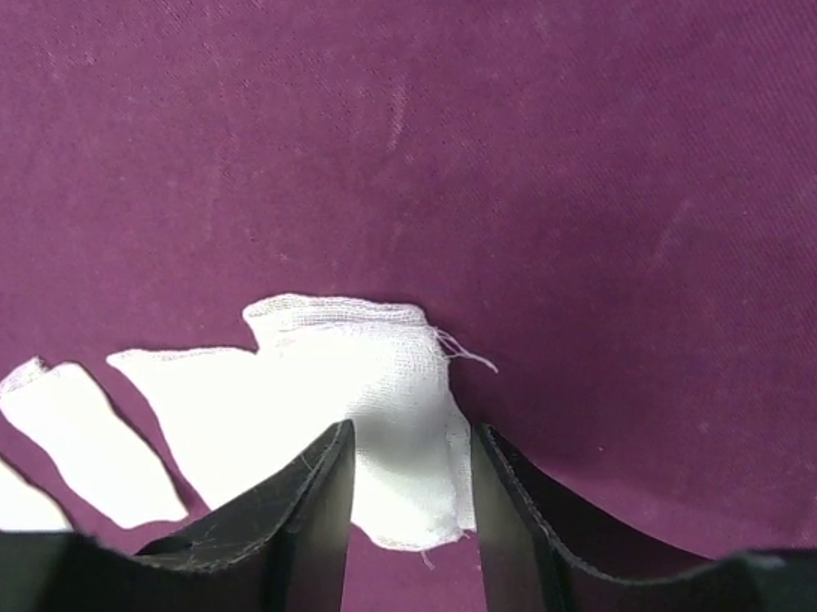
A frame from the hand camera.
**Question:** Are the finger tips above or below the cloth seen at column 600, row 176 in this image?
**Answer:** The finger tips appear below the cloth seen at column 600, row 176 in the image.

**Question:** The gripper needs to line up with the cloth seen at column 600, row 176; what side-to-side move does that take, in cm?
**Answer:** Laterally, the cloth seen at column 600, row 176 lies away from the gripper tips by 3.4 cm right.

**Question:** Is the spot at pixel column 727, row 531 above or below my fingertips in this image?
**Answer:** In the image, the spot at pixel column 727, row 531 is below the fingertips.

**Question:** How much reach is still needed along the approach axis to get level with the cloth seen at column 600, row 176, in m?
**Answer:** The cloth seen at column 600, row 176 lies ahead of the gripper tips, along the gripper axis, by 0.012 m.

